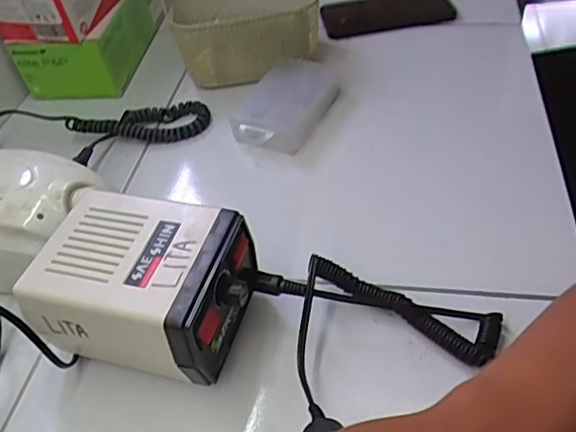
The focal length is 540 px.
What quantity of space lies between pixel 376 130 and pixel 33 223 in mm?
446

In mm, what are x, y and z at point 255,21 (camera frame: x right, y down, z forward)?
(-34, -201, 558)

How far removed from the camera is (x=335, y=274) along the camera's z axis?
40.5cm

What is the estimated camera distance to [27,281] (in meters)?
0.34

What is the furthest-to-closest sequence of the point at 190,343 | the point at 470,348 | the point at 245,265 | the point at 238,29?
the point at 238,29, the point at 245,265, the point at 470,348, the point at 190,343

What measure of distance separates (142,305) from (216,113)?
319mm

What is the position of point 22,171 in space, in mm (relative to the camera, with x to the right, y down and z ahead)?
(-214, -36, 435)

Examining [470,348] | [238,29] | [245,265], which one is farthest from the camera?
[238,29]

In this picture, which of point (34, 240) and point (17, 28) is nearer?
point (34, 240)

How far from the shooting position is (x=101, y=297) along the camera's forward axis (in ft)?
1.07

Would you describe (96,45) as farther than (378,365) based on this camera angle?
Yes

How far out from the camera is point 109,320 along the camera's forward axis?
32.7 cm

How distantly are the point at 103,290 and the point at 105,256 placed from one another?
2.9 cm

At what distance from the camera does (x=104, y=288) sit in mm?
333

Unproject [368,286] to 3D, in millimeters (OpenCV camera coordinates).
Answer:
(59, 52, 401)

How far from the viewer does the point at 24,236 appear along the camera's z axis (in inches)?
16.13

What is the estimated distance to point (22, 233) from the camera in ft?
1.34

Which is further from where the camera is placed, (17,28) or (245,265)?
(17,28)

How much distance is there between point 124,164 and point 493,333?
395mm

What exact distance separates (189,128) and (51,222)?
194mm

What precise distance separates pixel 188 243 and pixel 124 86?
36.2 centimetres

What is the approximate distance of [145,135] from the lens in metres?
0.56

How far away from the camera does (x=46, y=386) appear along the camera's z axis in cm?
38.6
